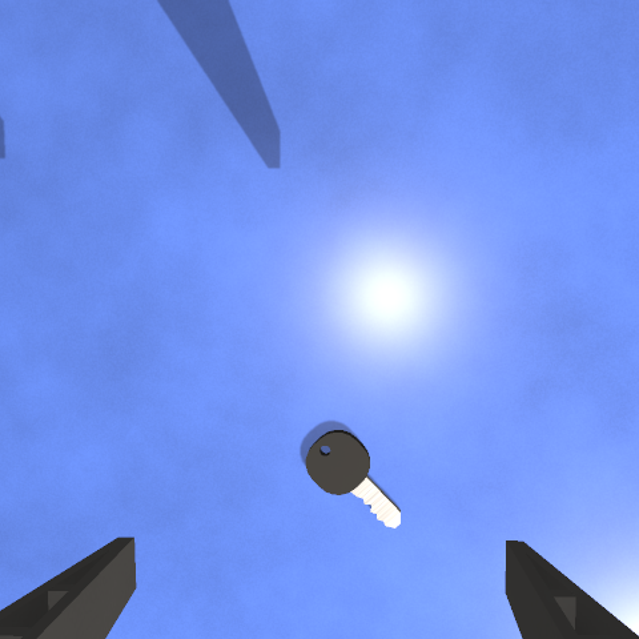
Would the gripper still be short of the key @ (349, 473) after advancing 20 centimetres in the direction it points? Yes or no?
No
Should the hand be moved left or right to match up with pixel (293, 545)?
Left
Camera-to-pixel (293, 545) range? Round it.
26 centimetres
